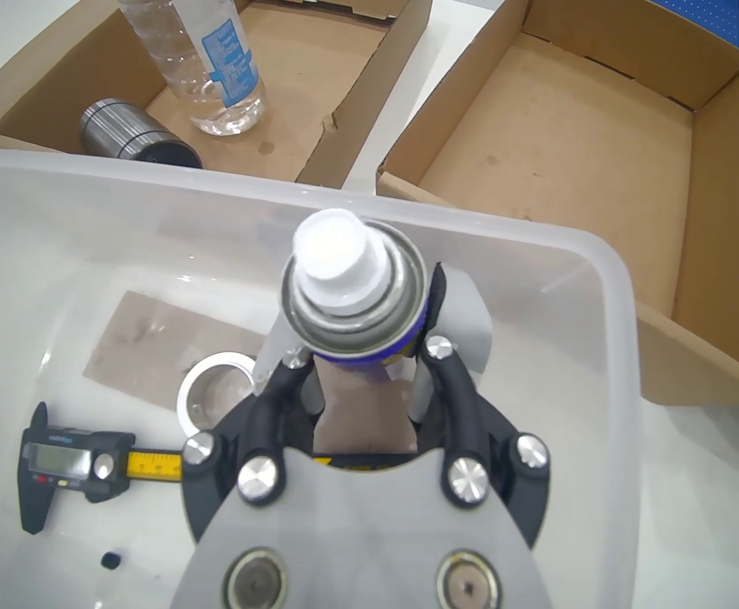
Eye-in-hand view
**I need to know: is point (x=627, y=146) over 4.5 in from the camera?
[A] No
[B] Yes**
[B]

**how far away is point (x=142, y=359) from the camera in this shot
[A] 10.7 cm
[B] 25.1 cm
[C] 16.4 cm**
[C]

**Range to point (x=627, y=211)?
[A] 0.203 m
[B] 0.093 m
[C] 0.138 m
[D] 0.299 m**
[A]

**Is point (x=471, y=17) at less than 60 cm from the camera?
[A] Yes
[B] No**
[A]

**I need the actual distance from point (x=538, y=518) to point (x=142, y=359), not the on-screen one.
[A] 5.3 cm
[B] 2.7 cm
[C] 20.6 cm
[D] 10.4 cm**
[C]

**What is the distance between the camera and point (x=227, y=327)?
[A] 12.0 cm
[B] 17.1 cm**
[B]

